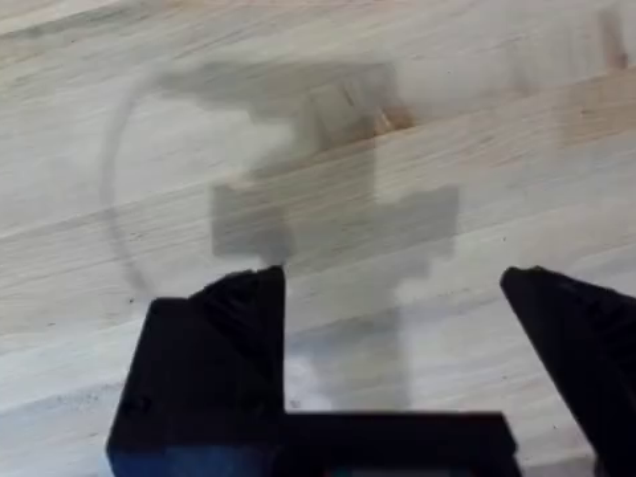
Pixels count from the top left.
Tell me how far it is between the spot at (370,317) and the spot at (433,337). I need it in m.
0.057 m
Estimate how far from the lens the spot at (486,316) is. I need it in m.
0.413 m
need distance the spot at (486,316) to the spot at (151,211)
I need it in m.
0.287 m
the depth at the spot at (433,337)? I need it in m.
0.412 m
From this vantage point, how far off is the spot at (151,211)? I need it in m.
0.367 m
